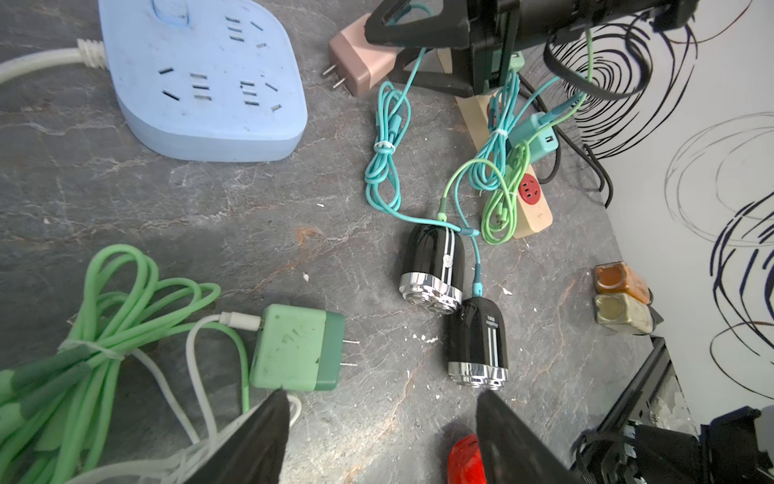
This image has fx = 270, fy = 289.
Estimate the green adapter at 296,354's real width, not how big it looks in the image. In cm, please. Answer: 5 cm
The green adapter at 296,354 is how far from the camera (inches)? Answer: 6 in
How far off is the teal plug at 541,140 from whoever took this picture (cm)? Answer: 28 cm
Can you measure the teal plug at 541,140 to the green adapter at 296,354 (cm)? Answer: 29 cm
